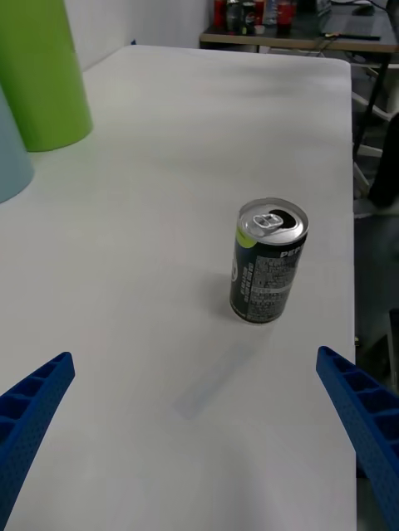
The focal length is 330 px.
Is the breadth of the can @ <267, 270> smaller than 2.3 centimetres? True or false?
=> false
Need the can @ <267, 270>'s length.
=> Estimated 110 millimetres.
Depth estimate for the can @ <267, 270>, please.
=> Roughly 242 millimetres.
